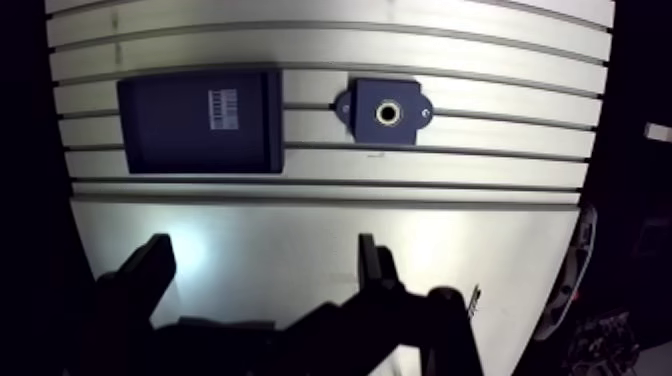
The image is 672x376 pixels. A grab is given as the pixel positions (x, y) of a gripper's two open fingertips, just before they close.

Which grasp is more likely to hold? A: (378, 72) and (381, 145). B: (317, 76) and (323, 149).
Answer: A

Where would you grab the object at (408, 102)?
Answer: [[382, 146], [386, 73]]

